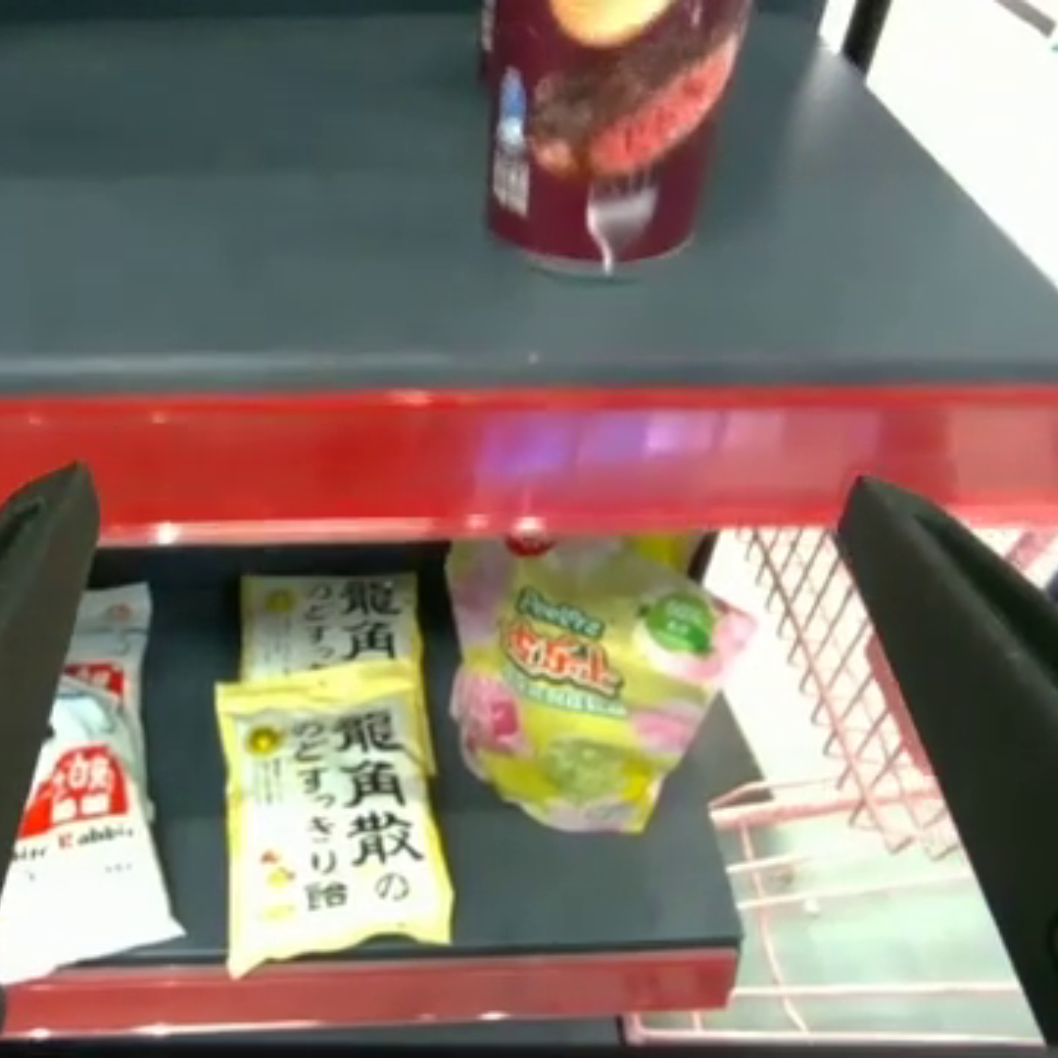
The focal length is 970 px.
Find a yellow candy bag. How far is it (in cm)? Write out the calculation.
Location: (336, 853)
Edge pixels: (231, 828), (426, 800)
Span in pixels = sqrt((426 - 231)^2 + (828 - 800)^2) = 197 px
Physical span: about 11.4 cm
Distance = focal length * physical span / span in pixels = 970 * 11.4 / 197 = 56.1 cm
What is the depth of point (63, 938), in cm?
51.0
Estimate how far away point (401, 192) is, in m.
0.315
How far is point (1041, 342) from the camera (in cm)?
25.1
